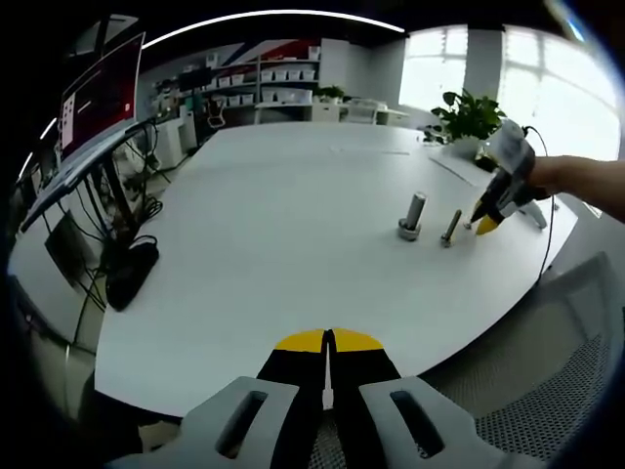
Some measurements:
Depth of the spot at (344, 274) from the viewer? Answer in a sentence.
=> I'd estimate 234 mm.
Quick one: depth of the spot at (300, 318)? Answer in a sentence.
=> That's 189 mm.
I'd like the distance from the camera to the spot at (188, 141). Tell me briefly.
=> 2868 mm or so.
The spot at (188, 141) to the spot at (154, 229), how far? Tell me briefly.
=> Looks like 3783 mm.
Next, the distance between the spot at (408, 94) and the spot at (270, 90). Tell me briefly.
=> Straight line: 2979 mm.
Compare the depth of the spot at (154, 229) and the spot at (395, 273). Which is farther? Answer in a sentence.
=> I think the spot at (154, 229).
